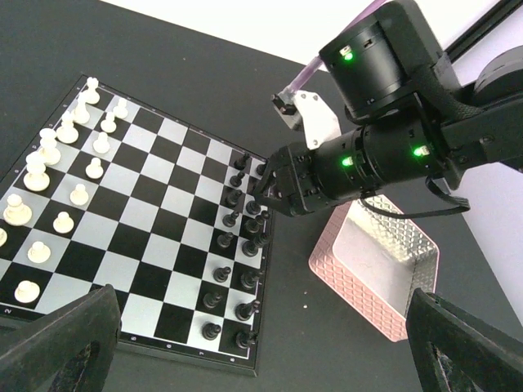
How far does the black pawn at (243,310) sit from the gripper fingertips, in inches? Number only.
9.5
Tell me how much farther the gripper must advance to line up with the board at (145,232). Report lengths in inches. Number only.
8.0
Is the board leftward or rightward of the gripper?
left
